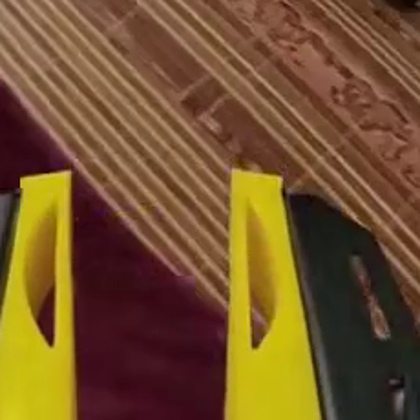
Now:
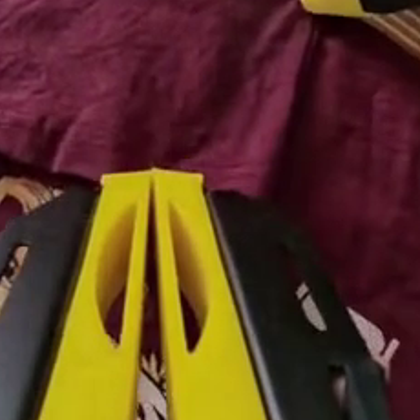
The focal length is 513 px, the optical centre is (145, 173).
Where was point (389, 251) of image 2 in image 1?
out of view
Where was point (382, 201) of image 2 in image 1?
out of view
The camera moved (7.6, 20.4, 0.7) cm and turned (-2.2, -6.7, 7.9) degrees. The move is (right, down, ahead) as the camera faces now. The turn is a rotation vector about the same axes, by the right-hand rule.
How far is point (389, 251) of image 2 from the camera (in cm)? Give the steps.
Same point in image 1: out of view, so can't triangulate
Estimated depth ≈ 21.6 cm
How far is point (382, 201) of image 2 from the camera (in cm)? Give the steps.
Same point in image 1: out of view, so can't triangulate
Estimated depth ≈ 22.6 cm
